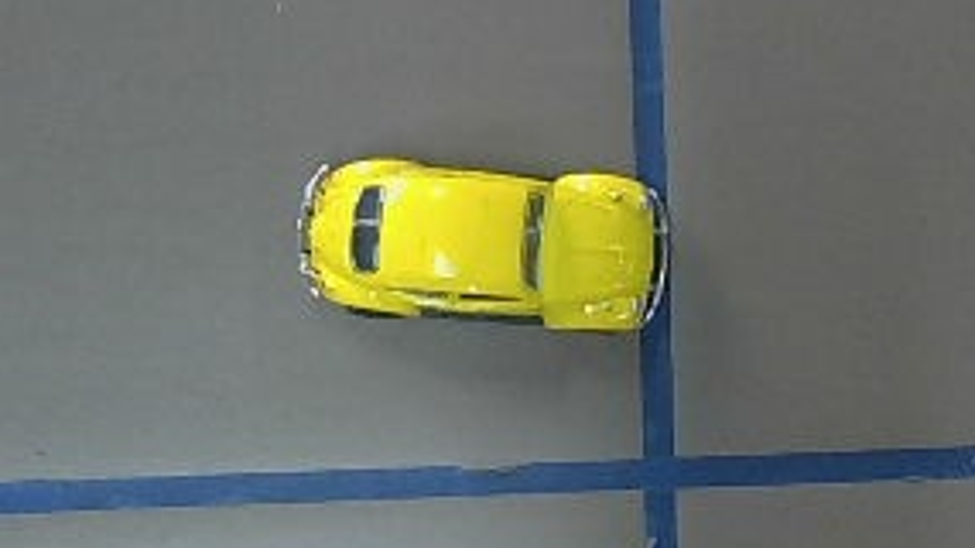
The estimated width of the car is 42 millimeters.
